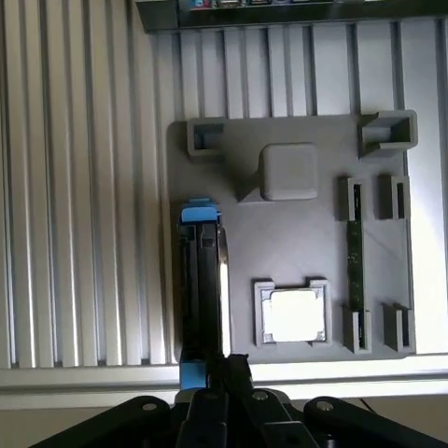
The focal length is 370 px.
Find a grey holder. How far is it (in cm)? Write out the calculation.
Location: (387, 133)
Edges: (360, 136), (417, 132)
Apparent span = √((417 - 360)² + (136 - 132)²) = 57 px
True span ≈ 4.3 cm
Depth = focal length · true span / apparent span = 370 · 4.3 / 57 = 27.9 cm
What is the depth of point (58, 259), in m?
0.332
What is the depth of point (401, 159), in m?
0.318
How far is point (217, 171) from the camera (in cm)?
32.2
